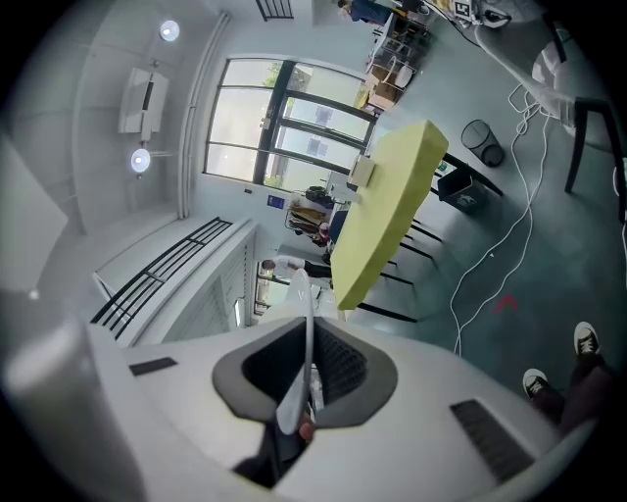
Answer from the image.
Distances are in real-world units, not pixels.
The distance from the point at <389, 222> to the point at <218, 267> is 9.3 ft.
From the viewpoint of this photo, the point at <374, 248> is 2.3 ft away.
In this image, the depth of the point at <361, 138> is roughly 10.5 ft.
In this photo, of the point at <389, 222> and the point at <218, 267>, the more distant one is the point at <218, 267>.
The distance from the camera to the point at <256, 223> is 13.6 ft.
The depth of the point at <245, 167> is 12.2 ft.
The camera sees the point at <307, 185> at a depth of 12.8 ft.
